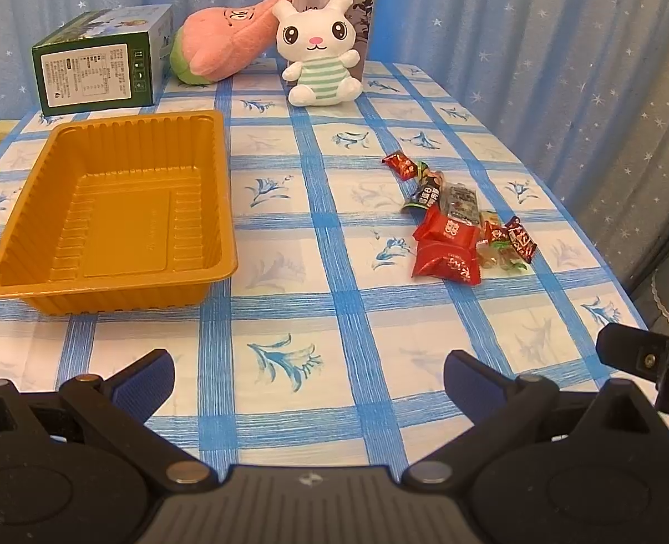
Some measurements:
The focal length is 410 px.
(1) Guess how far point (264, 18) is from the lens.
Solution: 58.9 cm from the camera.
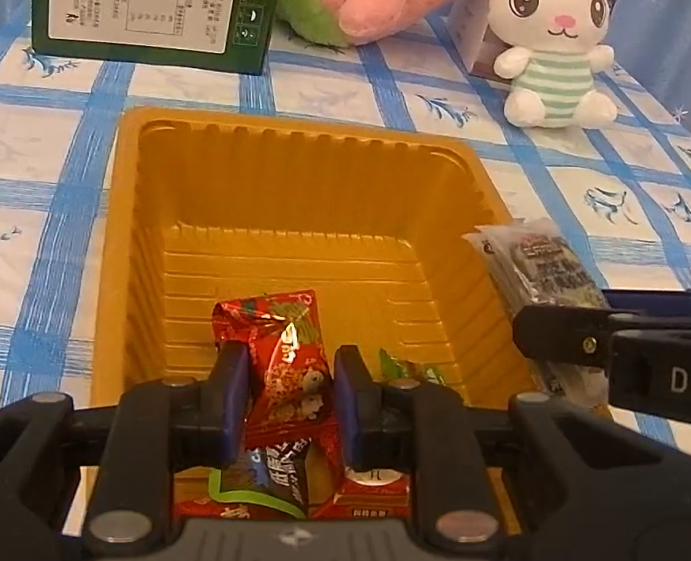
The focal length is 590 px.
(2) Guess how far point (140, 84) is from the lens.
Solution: 42.7 cm from the camera.
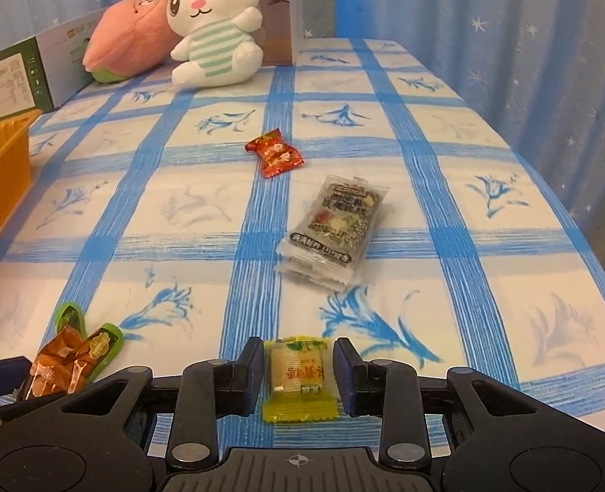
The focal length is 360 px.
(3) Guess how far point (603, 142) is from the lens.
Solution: 59.4 cm from the camera.
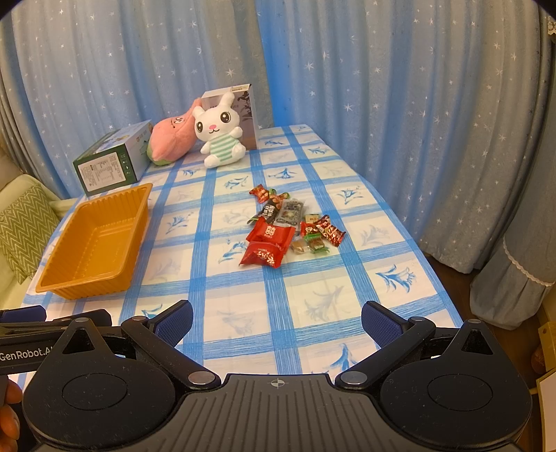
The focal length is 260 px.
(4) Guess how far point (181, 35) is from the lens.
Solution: 67.6 cm from the camera.
